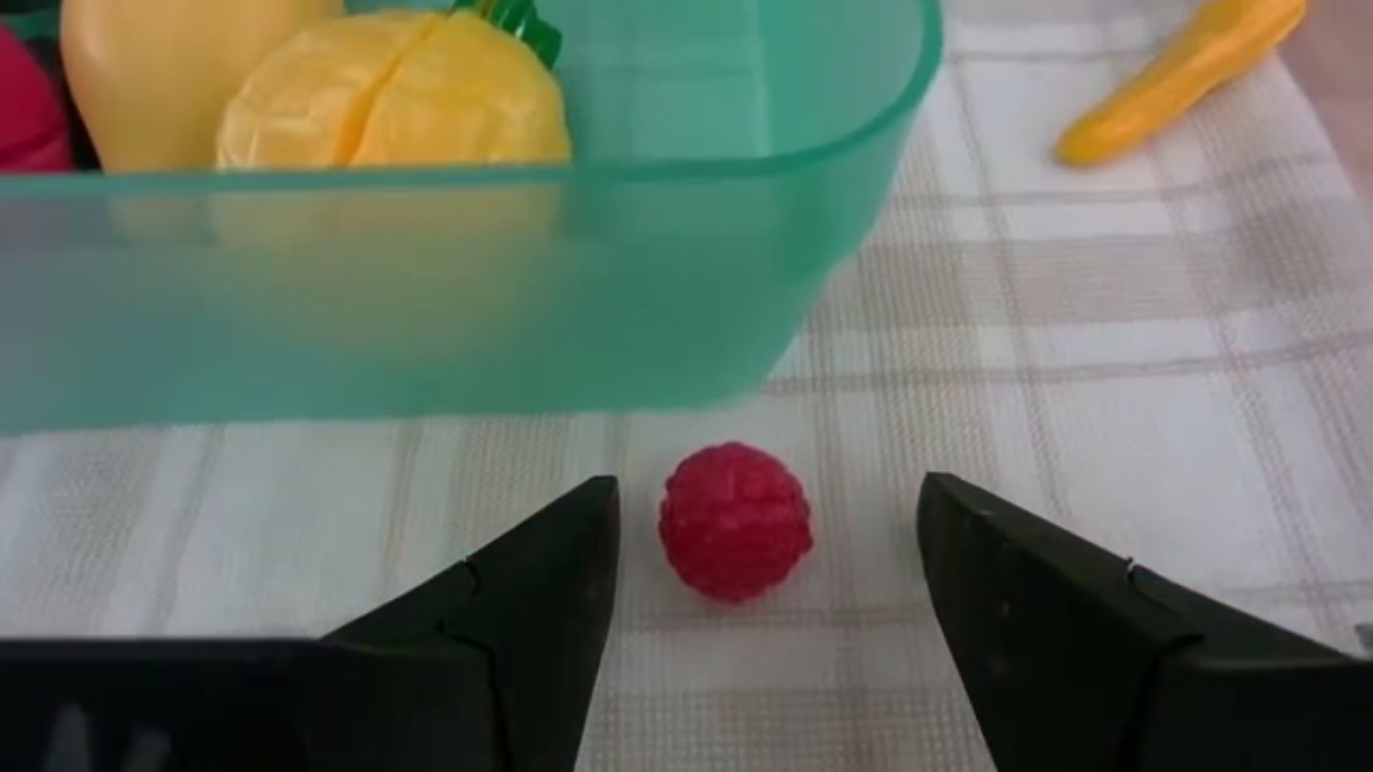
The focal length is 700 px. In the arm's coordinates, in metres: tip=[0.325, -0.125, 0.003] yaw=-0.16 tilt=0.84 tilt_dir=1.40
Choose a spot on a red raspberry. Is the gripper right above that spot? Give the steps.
Red raspberry: pixel (734, 522)
Spot straight below the gripper: (756, 514)
Gap right in the image ≈ -0.004 m
Gap up in the image ≈ -0.005 m
Image right, in the arm's axes = (cos(yaw), sin(yaw)) = (cos(-0.16), sin(-0.16)) = (0.987, -0.159)
Image up, in the arm's axes = (-sin(yaw), cos(yaw)) = (0.159, 0.987)
Move = gap right × image right + gap up × image up = -0.004 × (0.987, -0.159) + (-0.005) × (0.159, 0.987) = (-0.005, -0.004) m
Target = tip + move = (0.325, -0.125) + (-0.005, -0.004) = (0.320, -0.129) m
Distance to move = √((-0.005)² + (-0.004)²) = 0.006 m
Lined up (within 0.02 m)? 0.006 < 0.02, so yes
